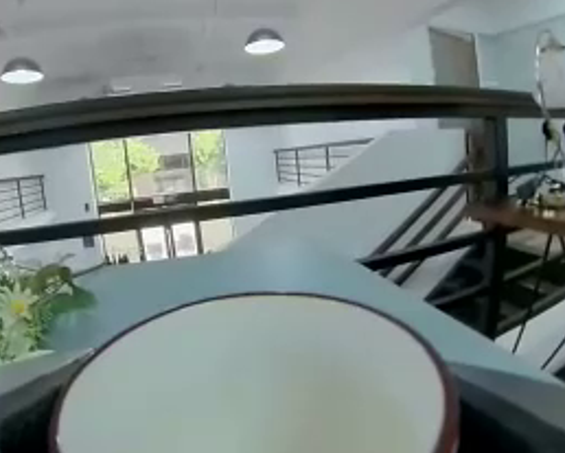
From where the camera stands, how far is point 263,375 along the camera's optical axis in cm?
8.4

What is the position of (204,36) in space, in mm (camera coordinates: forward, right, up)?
(4780, -1237, 3103)

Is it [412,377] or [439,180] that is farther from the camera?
[439,180]

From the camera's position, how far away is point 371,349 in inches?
3.30

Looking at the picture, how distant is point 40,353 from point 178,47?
581.7 centimetres

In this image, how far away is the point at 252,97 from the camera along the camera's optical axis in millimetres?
561

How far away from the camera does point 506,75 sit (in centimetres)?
375.5

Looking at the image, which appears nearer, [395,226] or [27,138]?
[27,138]

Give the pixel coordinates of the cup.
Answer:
(252, 419)

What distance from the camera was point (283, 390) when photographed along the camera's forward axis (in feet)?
0.267

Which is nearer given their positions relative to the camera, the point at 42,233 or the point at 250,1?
the point at 42,233

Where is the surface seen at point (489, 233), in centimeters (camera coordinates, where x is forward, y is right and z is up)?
(92.8, 62.7, -2.7)

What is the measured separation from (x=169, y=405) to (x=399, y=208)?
8.696 feet

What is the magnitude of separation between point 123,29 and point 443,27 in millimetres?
4515

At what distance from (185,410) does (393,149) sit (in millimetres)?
2542

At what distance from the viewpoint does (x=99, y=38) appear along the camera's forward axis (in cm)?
416.7

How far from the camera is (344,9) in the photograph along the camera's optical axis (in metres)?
3.854

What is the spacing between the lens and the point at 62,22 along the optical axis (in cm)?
362.4
